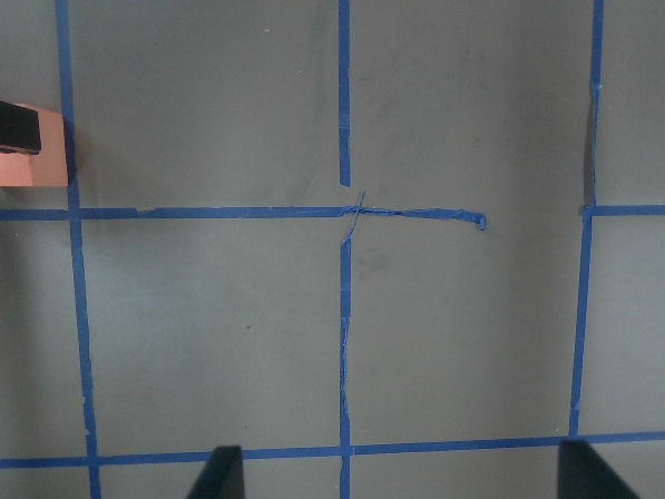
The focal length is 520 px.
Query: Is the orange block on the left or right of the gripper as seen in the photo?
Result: left
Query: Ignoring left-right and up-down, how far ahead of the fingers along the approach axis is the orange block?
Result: 26.8 centimeters
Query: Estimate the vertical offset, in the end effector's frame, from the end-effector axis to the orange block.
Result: up 11.1 centimeters
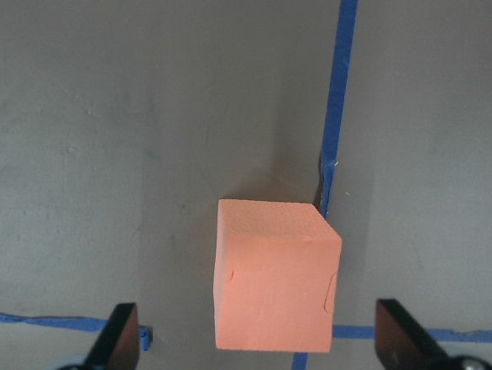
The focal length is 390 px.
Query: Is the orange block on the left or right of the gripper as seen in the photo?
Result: right
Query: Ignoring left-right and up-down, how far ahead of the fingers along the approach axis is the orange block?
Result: 3.2 centimeters
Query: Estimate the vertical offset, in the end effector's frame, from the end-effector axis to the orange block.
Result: up 1.5 centimeters
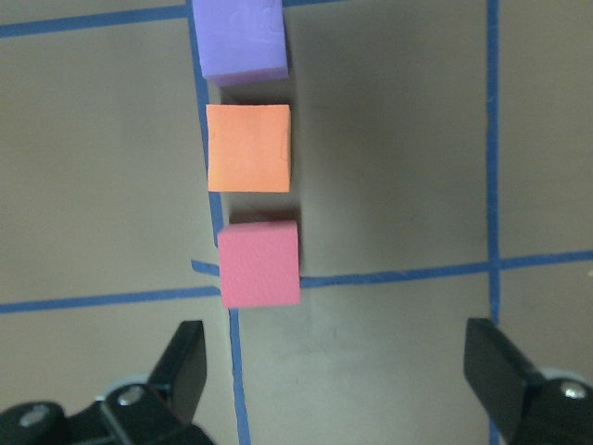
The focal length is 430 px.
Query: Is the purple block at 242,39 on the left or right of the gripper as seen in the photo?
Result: left
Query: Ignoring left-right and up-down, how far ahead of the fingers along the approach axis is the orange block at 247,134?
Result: 16.4 centimeters
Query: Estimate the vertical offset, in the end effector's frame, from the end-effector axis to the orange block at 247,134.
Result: up 6.7 centimeters
